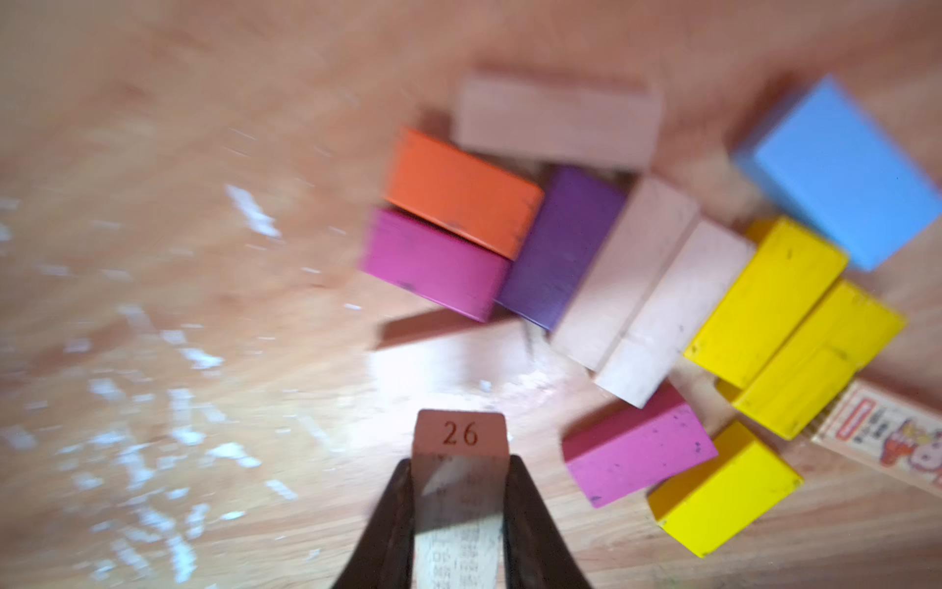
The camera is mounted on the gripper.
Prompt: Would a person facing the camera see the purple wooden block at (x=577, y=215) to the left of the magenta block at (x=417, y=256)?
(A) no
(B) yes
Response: B

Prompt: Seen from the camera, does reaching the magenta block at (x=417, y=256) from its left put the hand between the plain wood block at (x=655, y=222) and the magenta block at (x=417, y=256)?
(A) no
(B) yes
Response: A

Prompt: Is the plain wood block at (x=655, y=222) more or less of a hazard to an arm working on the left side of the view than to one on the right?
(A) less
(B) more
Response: A

